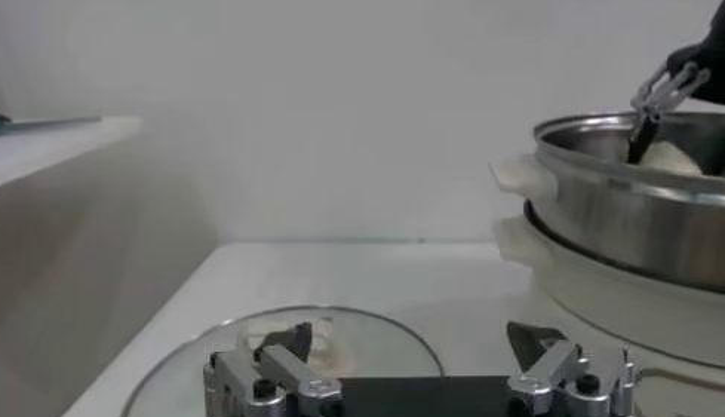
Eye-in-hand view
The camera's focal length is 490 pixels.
From the lens, the spot at x=97, y=359 is about 88.6 cm away.
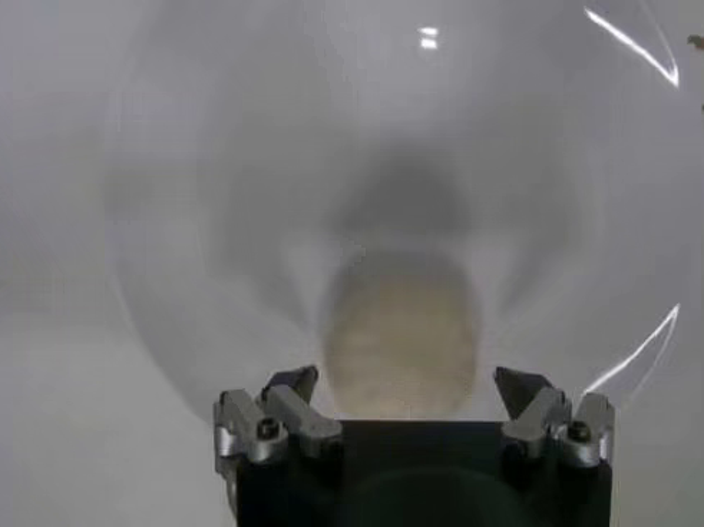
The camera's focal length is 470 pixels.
From the lens, the spot at x=496, y=148 is about 25.8 cm away.
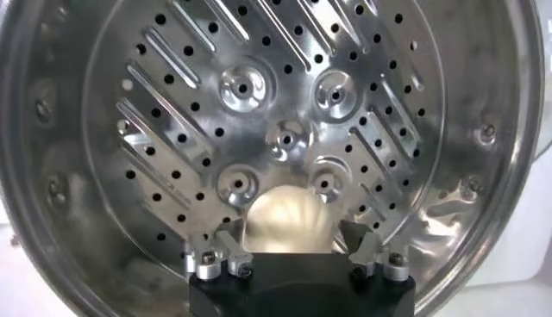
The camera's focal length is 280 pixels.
From the lens, the spot at x=510, y=205 is about 19.7 cm away.
